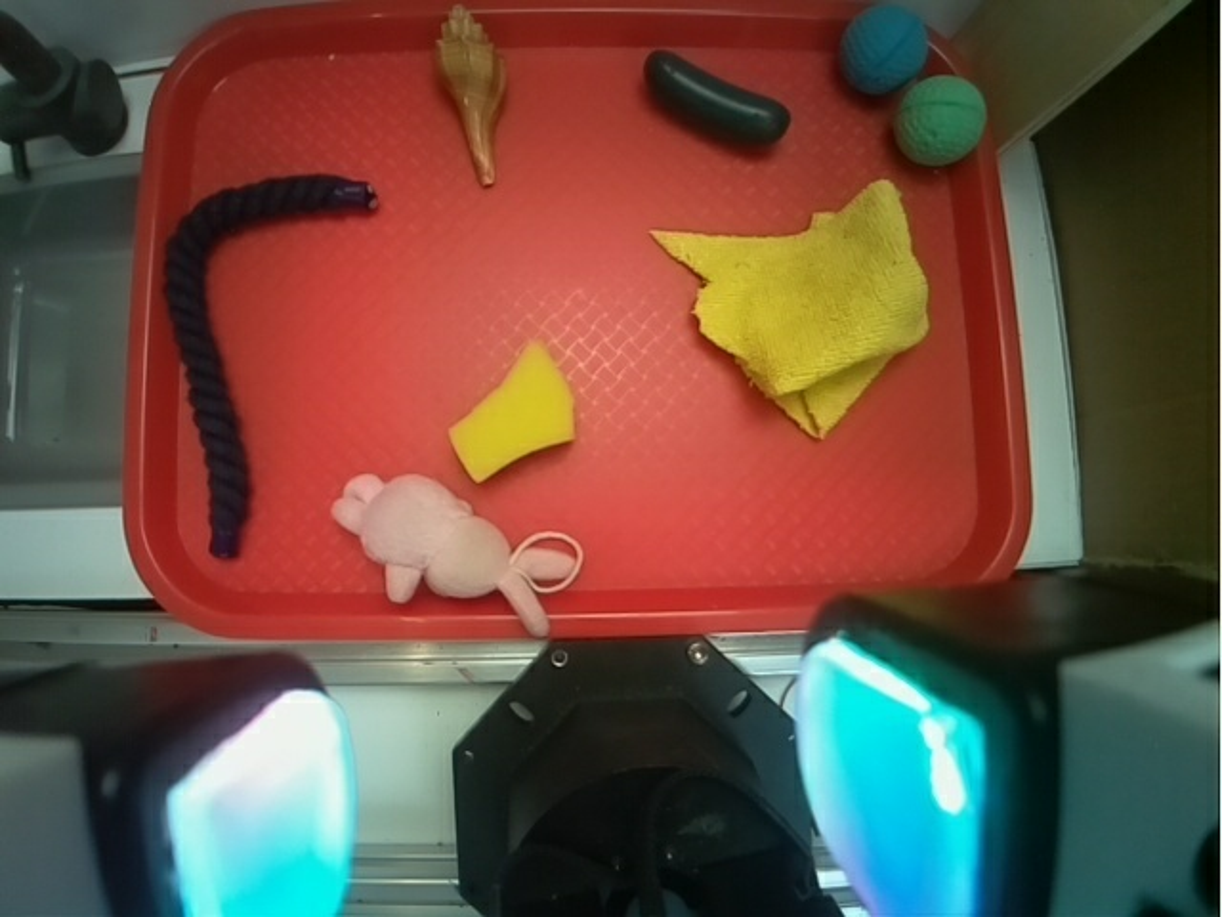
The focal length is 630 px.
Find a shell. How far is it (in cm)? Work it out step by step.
Pixel: (472, 86)
Edge pixels: (454, 103), (504, 85)
Size in the image = sqrt((504 - 454)^2 + (103 - 85)^2) = 53 px
Real size ≈ 2.5 cm
Distance = focal length * real size / size in the image = 630 * 2.5 / 53 = 29.7 cm
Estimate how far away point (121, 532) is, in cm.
28.7
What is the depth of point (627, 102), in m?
0.30
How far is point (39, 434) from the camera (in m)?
0.29
